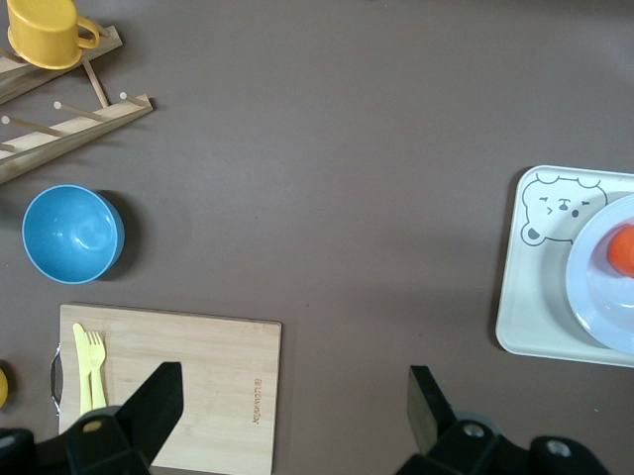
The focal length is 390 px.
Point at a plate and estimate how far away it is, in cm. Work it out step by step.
Pixel: (599, 292)
Opposite edges: (599, 211), (599, 341)
Size in pixels = 341 - 211 = 130 px
Real size ≈ 18.4 cm
Distance from the camera = focal length × real size / size in pixels = 390 × 18.4 / 130 = 55.2 cm
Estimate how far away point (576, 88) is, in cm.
52.1
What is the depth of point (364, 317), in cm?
56.0
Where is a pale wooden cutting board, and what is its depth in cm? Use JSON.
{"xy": [228, 355], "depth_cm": 56.0}
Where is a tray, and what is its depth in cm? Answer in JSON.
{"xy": [558, 198], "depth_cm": 52.9}
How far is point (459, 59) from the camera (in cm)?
52.6
